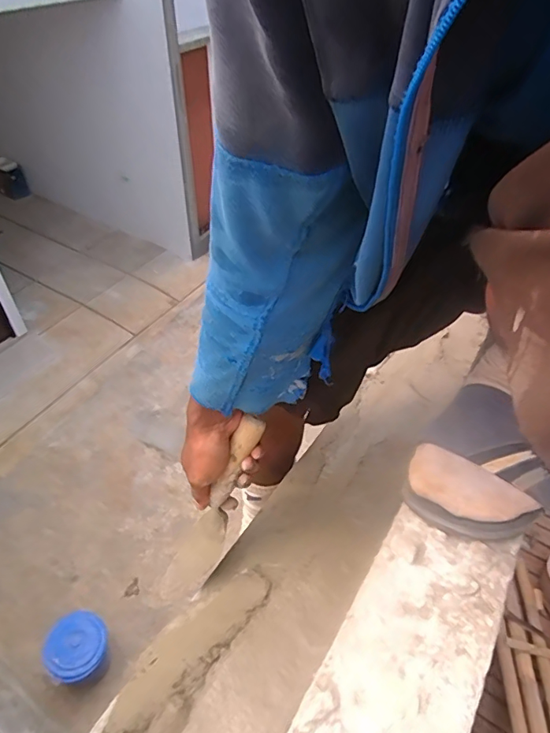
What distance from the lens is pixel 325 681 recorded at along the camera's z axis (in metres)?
0.358

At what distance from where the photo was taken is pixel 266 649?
539 mm

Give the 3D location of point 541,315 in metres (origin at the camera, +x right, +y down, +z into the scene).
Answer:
(0.096, -0.018, 0.171)

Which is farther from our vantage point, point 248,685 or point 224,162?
point 248,685

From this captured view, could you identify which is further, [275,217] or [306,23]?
[275,217]

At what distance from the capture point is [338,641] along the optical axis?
0.377 meters

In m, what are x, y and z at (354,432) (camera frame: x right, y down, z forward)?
(0.130, 0.108, 0.779)

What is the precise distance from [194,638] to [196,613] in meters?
0.034

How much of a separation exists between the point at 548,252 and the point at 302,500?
1.941 feet

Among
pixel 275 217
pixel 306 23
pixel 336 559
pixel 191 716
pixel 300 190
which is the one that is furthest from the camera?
pixel 336 559

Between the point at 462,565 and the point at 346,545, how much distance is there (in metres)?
0.218

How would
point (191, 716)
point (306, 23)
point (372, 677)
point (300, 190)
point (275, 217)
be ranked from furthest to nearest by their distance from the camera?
1. point (191, 716)
2. point (372, 677)
3. point (275, 217)
4. point (300, 190)
5. point (306, 23)

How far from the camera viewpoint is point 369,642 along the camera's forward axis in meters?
0.379

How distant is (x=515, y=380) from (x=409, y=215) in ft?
0.393

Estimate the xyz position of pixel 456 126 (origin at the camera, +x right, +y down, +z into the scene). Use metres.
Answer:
(0.081, -0.107, 0.212)

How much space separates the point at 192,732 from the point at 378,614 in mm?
264

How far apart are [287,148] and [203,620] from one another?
21.28 inches

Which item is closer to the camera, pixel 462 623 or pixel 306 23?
pixel 306 23

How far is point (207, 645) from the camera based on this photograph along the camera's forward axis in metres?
0.552

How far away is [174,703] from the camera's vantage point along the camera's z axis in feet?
1.645

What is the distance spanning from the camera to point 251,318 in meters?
0.424

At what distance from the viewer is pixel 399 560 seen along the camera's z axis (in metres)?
0.416

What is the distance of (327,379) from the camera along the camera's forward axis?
51.2 centimetres
